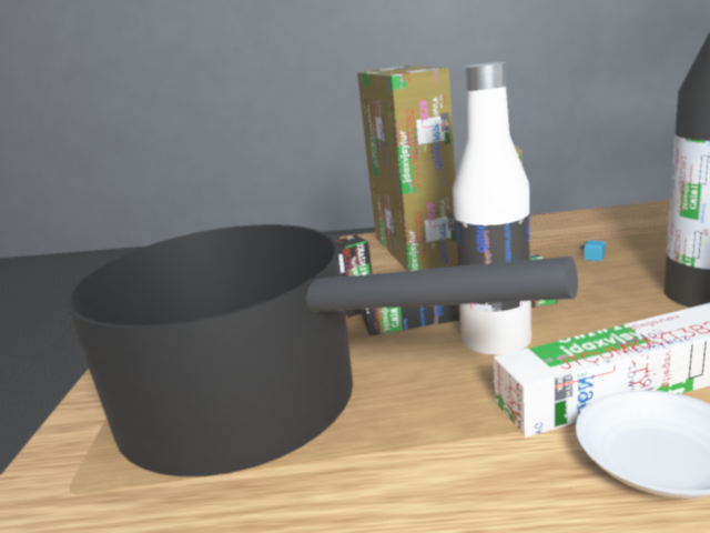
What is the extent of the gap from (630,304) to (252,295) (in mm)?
354

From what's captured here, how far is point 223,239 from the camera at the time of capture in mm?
543

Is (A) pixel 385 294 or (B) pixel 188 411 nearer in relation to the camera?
(A) pixel 385 294

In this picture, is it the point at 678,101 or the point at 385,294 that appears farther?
the point at 678,101

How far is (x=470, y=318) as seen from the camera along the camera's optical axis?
501mm

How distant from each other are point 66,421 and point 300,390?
219mm

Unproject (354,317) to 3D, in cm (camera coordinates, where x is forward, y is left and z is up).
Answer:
(60.1, 0.1, -5.1)

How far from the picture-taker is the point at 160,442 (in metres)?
0.394

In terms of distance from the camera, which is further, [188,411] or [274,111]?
[274,111]

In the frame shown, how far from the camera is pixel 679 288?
0.539 m

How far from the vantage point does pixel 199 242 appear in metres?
0.539

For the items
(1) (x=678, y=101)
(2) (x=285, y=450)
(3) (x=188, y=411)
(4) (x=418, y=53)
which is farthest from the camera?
(4) (x=418, y=53)

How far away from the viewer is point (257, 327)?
0.371 m

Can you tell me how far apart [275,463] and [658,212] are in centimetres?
62.9

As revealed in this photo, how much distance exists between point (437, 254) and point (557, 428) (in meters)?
0.311

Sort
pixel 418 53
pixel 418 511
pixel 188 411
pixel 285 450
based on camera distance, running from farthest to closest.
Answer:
pixel 418 53 > pixel 285 450 > pixel 188 411 > pixel 418 511

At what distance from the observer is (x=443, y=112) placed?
2.077 feet

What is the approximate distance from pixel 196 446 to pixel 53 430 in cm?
16.2

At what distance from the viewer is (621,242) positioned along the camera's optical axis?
2.301 ft

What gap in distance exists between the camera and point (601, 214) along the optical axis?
0.805 metres

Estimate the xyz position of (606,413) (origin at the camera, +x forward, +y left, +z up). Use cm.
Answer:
(39.1, -16.5, -9.7)

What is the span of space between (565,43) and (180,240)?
2523 millimetres

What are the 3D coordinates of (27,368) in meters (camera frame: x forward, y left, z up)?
(2.007, 1.106, -0.343)
